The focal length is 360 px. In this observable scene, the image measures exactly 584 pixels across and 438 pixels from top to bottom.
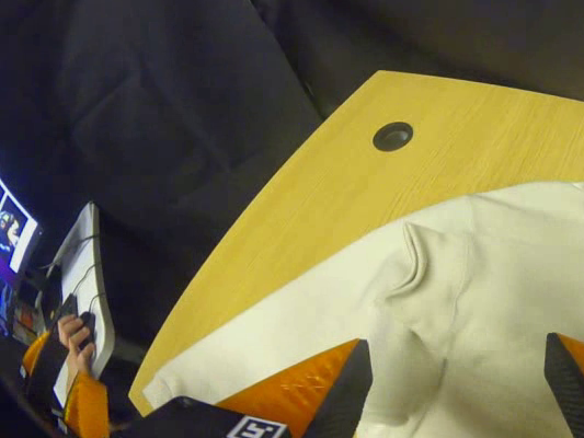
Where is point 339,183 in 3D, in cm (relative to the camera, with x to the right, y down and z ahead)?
(5.9, -5.0, 43.5)

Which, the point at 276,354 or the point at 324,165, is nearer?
the point at 276,354

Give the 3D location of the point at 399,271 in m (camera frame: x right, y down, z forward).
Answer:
(0.092, 0.053, 0.295)

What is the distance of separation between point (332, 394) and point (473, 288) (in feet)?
0.640

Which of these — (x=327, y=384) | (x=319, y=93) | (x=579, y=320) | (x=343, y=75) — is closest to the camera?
(x=327, y=384)

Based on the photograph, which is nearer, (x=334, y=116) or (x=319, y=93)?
(x=334, y=116)

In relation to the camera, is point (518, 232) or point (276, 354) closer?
point (518, 232)

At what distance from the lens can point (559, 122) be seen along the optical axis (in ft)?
1.002

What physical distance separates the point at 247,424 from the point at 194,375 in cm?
35.5

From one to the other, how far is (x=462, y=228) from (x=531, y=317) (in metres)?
0.107

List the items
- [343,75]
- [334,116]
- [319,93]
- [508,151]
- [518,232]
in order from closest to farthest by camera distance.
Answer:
1. [518,232]
2. [508,151]
3. [334,116]
4. [343,75]
5. [319,93]

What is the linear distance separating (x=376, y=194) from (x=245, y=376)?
0.276 metres

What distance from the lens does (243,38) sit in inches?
25.44

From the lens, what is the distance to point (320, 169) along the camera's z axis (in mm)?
472

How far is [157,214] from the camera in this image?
97.3 cm

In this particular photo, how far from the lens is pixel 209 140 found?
0.817 m

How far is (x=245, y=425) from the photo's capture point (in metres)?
0.086

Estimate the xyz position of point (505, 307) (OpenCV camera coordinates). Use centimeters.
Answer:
(16.0, 8.4, 23.1)

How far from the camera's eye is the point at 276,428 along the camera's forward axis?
0.278 ft

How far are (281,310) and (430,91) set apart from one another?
0.393m

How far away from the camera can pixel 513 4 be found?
268 millimetres

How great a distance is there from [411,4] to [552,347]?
0.488 meters

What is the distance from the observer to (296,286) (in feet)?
1.222
